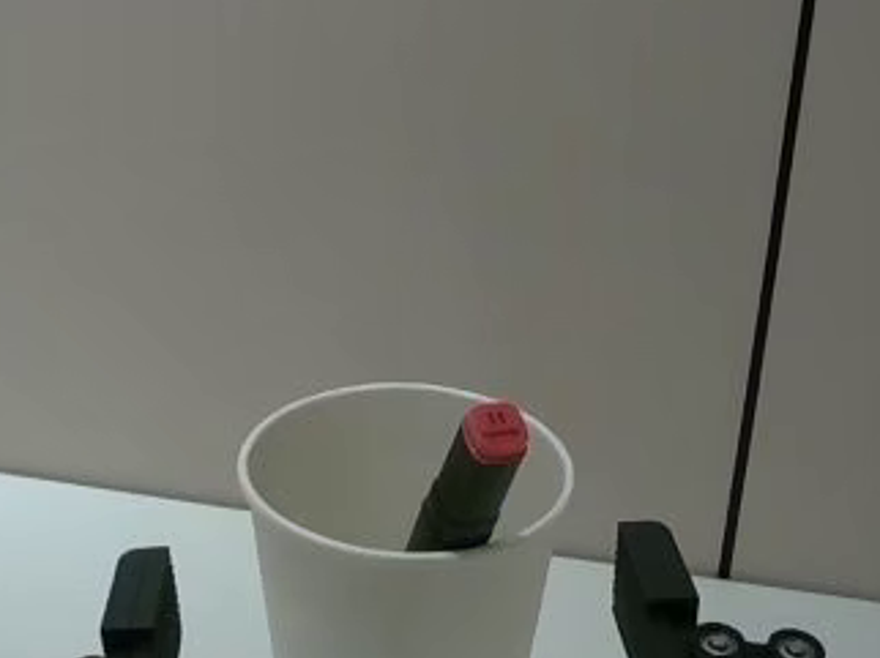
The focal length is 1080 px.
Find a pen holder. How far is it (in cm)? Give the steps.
Position in the image: (397, 645)
Edge pixels: (265, 599), (545, 571)
Apparent size = √((545 - 265)² + (599 - 571)²) = 281 px
True size ≈ 7.1 cm
Distance from the camera = focal length · true size / apparent size = 1080 · 7.1 / 281 = 27.3 cm
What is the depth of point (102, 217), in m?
0.435
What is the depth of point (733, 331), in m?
0.387
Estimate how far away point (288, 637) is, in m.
0.276
